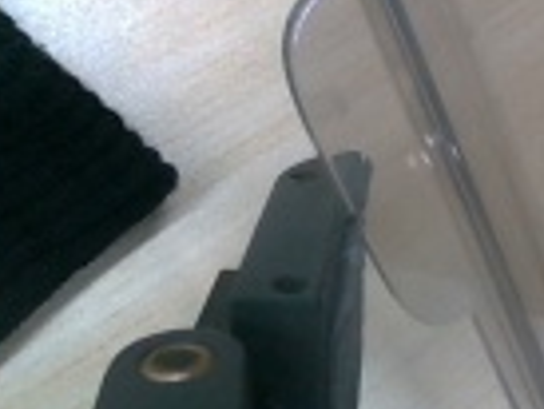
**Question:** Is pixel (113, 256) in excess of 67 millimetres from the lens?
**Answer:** yes

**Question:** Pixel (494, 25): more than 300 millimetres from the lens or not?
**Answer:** no

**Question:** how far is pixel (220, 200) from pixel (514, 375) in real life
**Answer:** 59 millimetres

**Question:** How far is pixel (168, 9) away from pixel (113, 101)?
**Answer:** 17 millimetres

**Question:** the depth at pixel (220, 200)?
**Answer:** 140 millimetres

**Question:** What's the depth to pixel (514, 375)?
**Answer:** 148 millimetres

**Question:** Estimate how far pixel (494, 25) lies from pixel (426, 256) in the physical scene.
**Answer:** 44 millimetres

